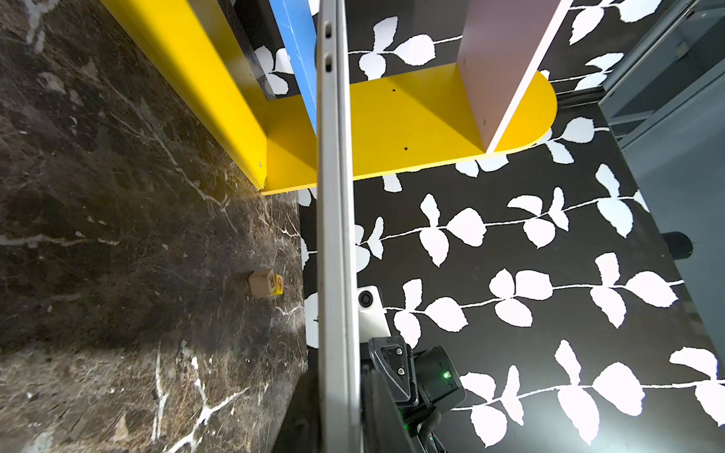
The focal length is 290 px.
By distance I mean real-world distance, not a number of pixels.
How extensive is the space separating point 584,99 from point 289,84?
2.892ft

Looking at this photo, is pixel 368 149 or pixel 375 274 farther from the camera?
pixel 375 274

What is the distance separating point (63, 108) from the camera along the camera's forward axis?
17.7cm

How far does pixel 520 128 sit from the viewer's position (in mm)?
509

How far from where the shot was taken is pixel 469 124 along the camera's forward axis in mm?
523

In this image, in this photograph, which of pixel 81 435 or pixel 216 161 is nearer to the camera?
pixel 81 435

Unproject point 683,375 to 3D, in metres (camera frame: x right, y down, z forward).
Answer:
(0.719, 0.314, 0.718)

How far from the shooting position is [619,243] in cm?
81.0

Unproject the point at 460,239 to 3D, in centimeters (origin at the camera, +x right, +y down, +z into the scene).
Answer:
(27.1, 3.3, 84.2)

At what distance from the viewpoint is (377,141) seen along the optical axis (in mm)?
529

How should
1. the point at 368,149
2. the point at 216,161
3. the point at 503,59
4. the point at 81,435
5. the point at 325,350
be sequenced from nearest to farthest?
the point at 325,350 < the point at 81,435 < the point at 216,161 < the point at 503,59 < the point at 368,149

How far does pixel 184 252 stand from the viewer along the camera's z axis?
0.928ft

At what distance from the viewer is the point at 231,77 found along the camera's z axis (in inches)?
16.59

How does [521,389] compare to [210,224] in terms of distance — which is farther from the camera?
[521,389]

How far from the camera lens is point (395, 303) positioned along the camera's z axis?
0.806 metres

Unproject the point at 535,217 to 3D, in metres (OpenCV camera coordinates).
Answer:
(0.475, -0.023, 0.844)

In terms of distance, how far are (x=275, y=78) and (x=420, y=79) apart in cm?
35.9

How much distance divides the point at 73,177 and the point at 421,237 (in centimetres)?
76.2

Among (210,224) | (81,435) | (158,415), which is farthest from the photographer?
(210,224)

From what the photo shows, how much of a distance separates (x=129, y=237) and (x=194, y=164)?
4.97 inches

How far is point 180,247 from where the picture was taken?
10.96 inches

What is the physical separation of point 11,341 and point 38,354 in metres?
0.016

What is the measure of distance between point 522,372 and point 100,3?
3.065ft
